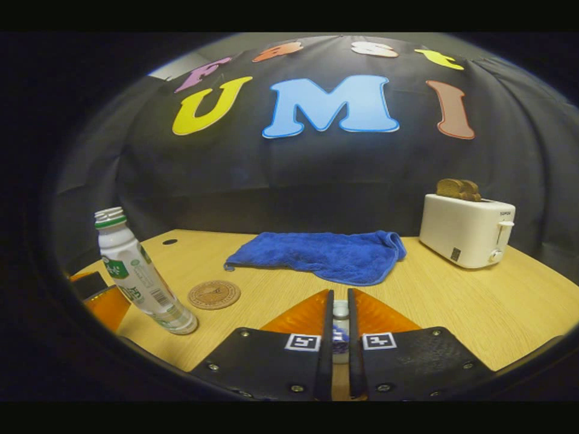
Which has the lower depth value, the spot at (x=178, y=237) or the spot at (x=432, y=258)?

the spot at (x=432, y=258)

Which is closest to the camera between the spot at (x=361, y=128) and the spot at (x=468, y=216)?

the spot at (x=468, y=216)

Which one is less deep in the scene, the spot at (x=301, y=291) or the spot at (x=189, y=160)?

the spot at (x=301, y=291)

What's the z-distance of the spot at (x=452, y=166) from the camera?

313 millimetres

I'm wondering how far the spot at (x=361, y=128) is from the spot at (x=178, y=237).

710 millimetres

